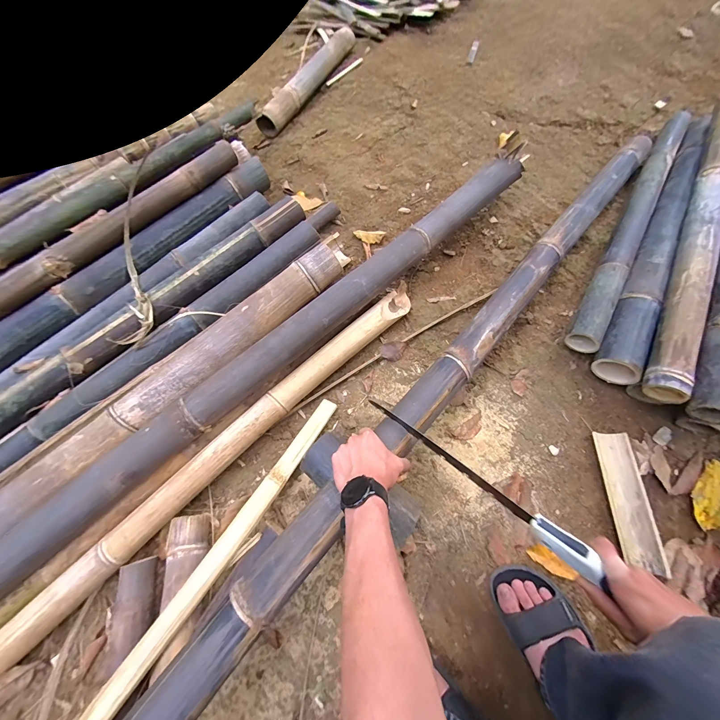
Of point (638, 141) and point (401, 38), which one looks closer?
point (638, 141)

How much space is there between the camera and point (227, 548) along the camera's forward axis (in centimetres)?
52.1

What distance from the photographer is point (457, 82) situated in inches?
48.57

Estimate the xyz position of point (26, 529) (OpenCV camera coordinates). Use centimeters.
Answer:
(-53.7, 27.2, 48.6)

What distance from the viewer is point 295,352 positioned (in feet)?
2.04

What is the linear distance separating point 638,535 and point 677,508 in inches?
3.68

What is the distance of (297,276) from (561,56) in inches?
57.74

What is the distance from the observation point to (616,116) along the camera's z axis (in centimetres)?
100.2

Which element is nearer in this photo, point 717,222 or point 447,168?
point 717,222

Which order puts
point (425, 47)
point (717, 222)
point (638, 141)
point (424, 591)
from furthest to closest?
point (425, 47) → point (638, 141) → point (717, 222) → point (424, 591)

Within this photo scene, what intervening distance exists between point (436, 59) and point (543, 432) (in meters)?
1.66

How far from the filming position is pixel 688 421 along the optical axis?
577 millimetres

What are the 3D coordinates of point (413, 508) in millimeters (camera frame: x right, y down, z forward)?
(88, 243, 496)

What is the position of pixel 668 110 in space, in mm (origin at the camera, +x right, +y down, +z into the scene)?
(1007, -814, 987)

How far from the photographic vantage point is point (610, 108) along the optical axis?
1018 mm

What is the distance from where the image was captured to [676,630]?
19.4 cm

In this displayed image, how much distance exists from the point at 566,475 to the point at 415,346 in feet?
1.29

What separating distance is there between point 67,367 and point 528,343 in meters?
1.07

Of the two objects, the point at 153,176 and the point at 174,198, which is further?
the point at 153,176

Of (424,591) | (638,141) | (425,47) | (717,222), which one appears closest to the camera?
(424,591)

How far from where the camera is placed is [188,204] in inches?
33.70

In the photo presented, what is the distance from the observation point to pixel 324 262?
2.378 ft

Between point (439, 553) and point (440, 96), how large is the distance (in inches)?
61.35
